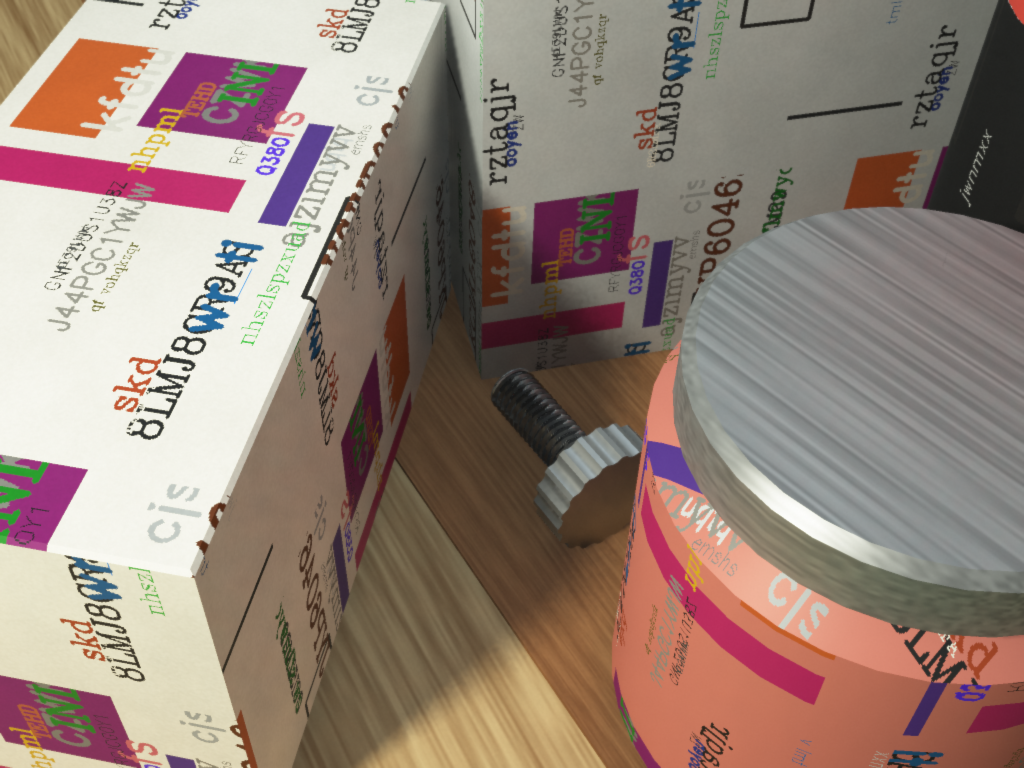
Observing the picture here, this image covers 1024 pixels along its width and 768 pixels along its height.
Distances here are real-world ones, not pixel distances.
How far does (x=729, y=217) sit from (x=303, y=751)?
0.505ft

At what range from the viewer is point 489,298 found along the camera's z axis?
295mm

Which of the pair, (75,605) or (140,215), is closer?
(75,605)

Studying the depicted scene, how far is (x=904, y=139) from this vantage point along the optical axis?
290mm

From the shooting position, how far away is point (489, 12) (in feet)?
0.784

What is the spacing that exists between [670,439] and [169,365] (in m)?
0.081

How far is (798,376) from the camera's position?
0.607ft

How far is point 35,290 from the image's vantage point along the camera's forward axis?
209mm

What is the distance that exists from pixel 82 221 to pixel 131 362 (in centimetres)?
3.8

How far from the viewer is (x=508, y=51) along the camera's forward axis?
0.246m

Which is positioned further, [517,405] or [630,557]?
[517,405]

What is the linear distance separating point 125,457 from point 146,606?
0.073 ft

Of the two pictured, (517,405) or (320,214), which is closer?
(320,214)

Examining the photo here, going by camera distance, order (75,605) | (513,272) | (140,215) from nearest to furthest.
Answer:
1. (75,605)
2. (140,215)
3. (513,272)

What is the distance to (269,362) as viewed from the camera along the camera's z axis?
0.651ft

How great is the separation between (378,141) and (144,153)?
44 mm

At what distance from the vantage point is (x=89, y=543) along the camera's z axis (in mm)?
174

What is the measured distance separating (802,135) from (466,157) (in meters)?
0.077

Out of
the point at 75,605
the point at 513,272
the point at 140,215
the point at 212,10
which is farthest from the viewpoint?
the point at 513,272

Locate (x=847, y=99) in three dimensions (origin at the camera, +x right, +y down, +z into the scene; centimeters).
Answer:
(7.5, -6.4, 27.7)

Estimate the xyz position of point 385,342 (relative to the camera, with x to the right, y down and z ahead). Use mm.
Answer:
(-27, -9, 268)

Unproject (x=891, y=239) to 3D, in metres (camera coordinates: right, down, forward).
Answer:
(0.063, -0.024, 0.207)

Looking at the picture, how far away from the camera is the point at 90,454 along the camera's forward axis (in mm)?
185
